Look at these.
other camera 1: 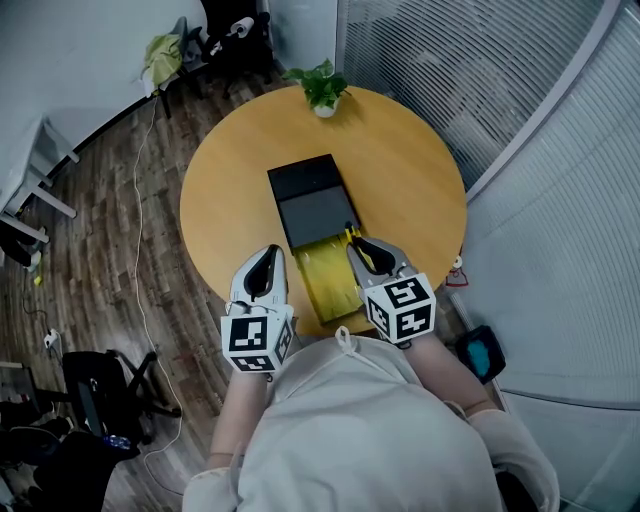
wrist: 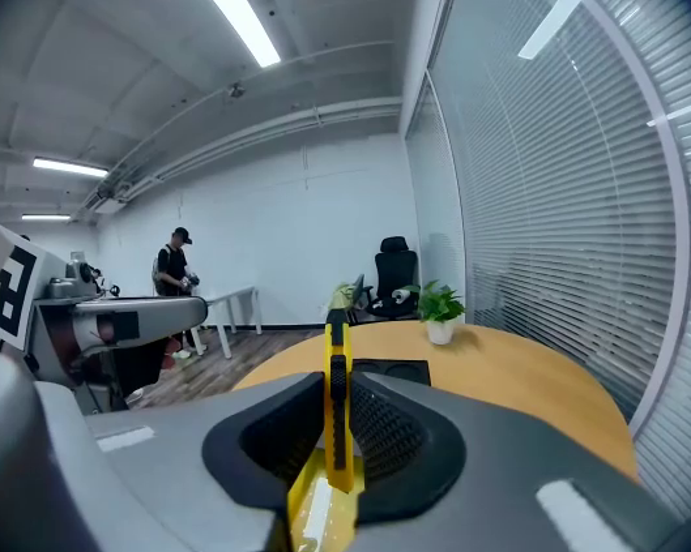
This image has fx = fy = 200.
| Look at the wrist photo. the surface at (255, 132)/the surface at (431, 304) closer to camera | The surface at (431, 304). |
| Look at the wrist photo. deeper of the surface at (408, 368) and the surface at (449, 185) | The surface at (449, 185). |
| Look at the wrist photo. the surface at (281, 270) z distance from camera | 2.74 m. |
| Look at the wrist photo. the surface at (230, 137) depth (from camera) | 1.96 m. |
